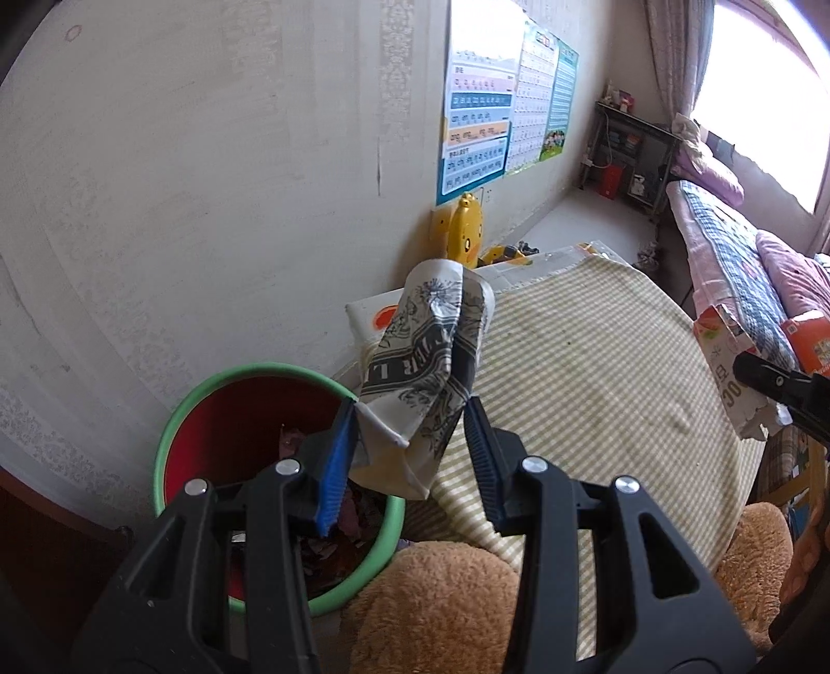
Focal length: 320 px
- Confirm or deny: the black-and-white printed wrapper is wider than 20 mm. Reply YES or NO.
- YES
